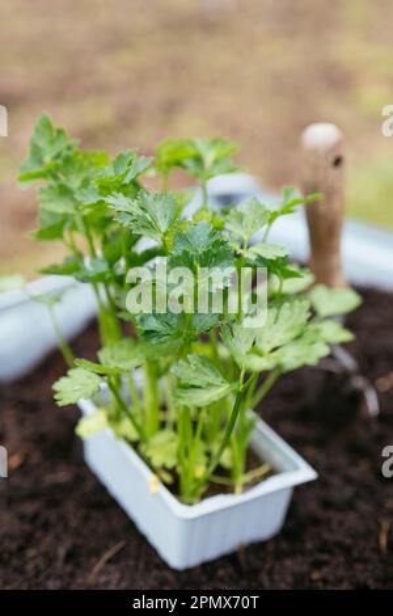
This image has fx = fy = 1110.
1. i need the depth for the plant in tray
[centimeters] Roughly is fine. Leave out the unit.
65
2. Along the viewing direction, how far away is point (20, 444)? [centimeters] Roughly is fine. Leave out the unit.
87
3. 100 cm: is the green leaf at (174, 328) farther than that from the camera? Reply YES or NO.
NO
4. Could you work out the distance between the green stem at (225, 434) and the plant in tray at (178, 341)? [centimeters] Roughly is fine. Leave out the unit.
7
